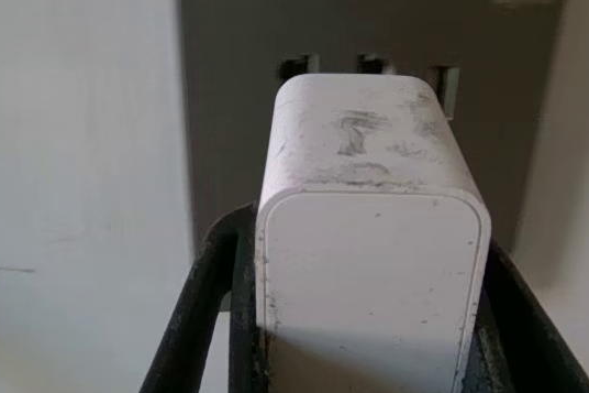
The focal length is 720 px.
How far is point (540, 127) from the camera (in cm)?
17.4
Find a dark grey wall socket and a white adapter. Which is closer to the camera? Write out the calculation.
Dark grey wall socket: at (449, 24), depth: about 15.8 cm
White adapter: at (371, 241), depth: about 9.1 cm
Comparison: 9.1 < 15.8
Closer to the camera: white adapter
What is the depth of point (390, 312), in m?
0.096
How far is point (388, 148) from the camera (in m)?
0.098
